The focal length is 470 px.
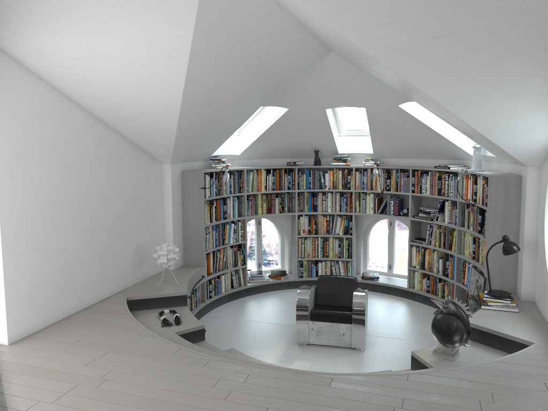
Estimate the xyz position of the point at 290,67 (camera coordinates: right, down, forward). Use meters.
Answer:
(0.20, -1.44, 5.52)

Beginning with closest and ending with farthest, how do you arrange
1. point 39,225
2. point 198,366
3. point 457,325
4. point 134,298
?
point 198,366 → point 457,325 → point 39,225 → point 134,298

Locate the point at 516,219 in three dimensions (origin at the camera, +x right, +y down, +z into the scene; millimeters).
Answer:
(2763, 318, 5413)

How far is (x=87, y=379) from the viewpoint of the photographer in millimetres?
3549

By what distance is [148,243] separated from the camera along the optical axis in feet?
20.4

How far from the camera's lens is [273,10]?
3875mm

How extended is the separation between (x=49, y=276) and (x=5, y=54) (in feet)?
6.80

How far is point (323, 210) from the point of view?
26.0 feet

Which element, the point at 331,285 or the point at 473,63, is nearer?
the point at 473,63

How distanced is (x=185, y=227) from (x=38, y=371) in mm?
3269

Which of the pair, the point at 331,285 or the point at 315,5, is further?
the point at 331,285

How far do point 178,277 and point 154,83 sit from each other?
2860 mm

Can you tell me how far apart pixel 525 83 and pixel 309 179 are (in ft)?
14.9

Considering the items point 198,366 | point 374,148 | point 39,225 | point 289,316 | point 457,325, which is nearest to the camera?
point 198,366

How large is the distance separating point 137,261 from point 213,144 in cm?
192

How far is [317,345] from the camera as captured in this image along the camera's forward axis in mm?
5737

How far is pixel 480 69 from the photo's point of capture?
3470 millimetres

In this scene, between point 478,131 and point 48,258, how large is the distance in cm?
428

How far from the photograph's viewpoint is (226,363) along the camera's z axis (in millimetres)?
3791

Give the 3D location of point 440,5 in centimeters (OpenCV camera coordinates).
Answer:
(101, -113, 287)

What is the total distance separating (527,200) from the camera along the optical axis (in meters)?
5.11

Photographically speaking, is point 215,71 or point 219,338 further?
point 219,338

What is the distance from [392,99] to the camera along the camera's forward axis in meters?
6.19
